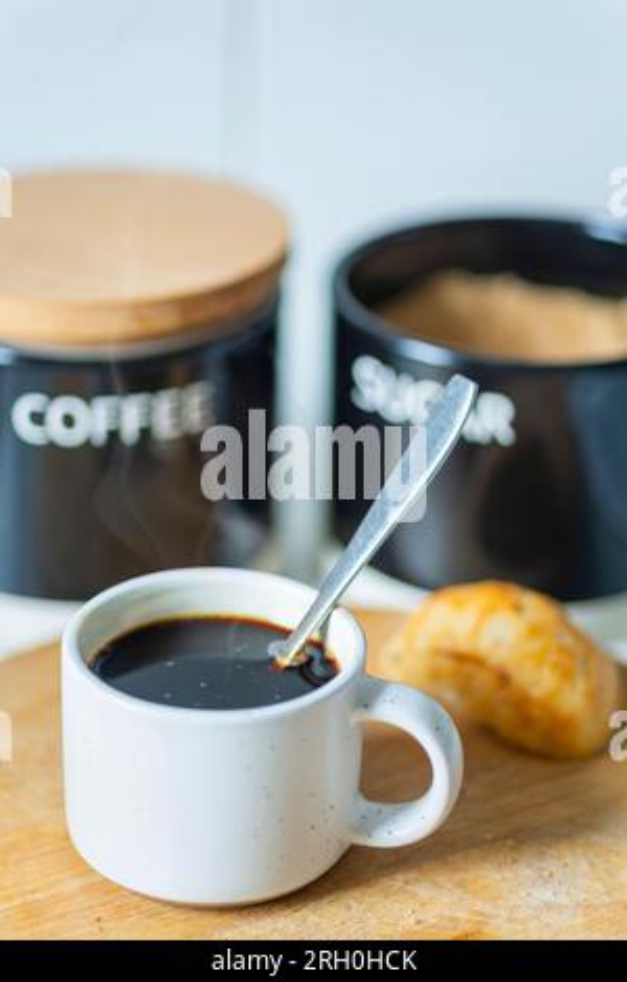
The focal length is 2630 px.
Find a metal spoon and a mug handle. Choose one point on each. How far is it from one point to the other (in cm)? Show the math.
Metal spoon: pixel (385, 510), depth ≈ 73.4 cm
Mug handle: pixel (437, 753), depth ≈ 71.8 cm
Offset in the image plane ≈ 6.8 cm
Depth offset = 73.4 − 71.8 = 1.6 cm
Straight-line distance = √(offset in the image plane² + depth offset²) = √(6.8² + 1.6²) = 7.0 cm
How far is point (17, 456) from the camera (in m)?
0.89
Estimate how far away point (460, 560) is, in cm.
92.0
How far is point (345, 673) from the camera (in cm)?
71.4
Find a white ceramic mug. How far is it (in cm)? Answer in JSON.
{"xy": [235, 761], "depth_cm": 69.8}
